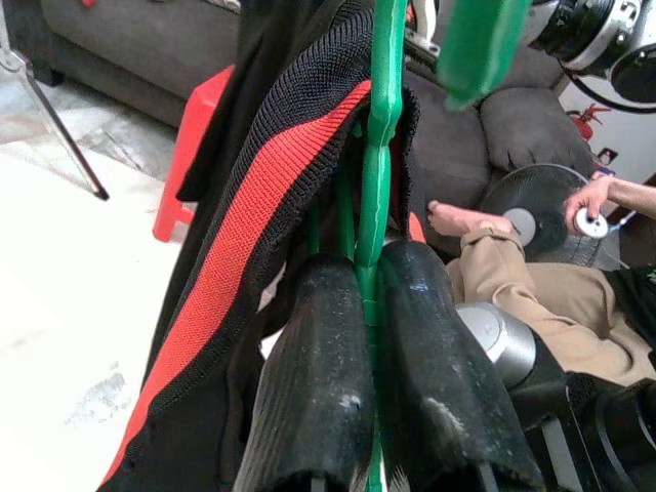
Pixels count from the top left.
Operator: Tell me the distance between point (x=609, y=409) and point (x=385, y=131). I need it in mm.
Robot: 254
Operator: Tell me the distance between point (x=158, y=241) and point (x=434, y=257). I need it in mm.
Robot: 1175
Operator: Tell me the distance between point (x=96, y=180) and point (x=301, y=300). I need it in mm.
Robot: 1281
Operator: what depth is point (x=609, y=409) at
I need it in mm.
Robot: 244
